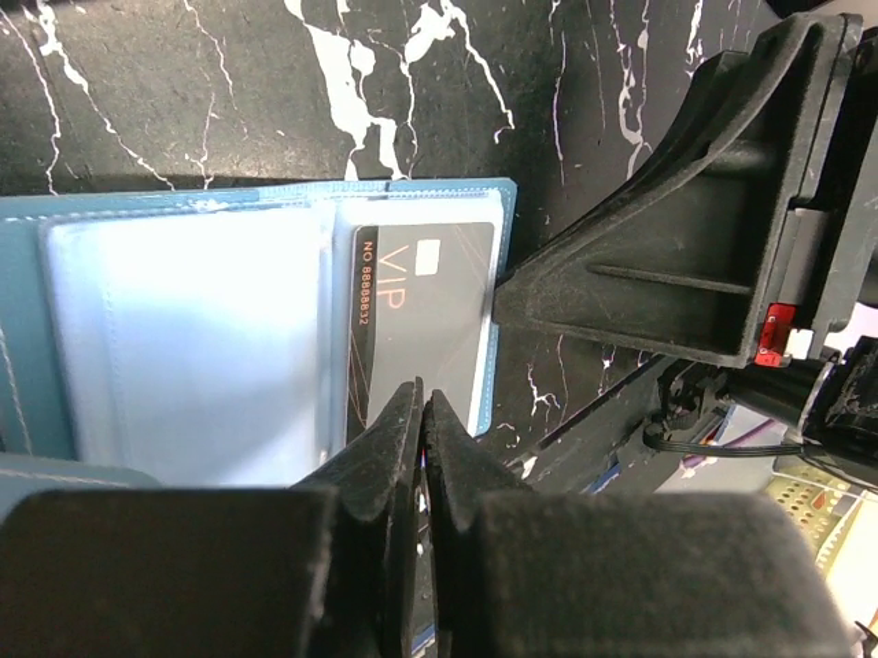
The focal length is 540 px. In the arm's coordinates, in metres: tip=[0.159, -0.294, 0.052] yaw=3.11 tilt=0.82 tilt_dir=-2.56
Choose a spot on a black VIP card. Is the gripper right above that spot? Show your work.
Black VIP card: pixel (421, 288)
Going straight down, the gripper lands at: (376, 371)
Offset right in the image ≈ 0.017 m
Offset up in the image ≈ 0.024 m
Image right, in the arm's axes = (cos(yaw), sin(yaw)) = (cos(3.11), sin(3.11)) = (-1.000, 0.032)
Image up, in the arm's axes = (-sin(yaw), cos(yaw)) = (-0.032, -1.000)
Move = offset right × image right + offset up × image up = 0.017 × (-1.000, 0.032) + 0.024 × (-0.032, -1.000) = (-0.018, -0.023) m
New position = tip + move = (0.159, -0.294) + (-0.018, -0.023) = (0.141, -0.317) m
Distance to move = √((-0.018)² + (-0.023)²) = 0.029 m
Lined up (within 0.02 m)? 0.029 ≥ 0.02, so no
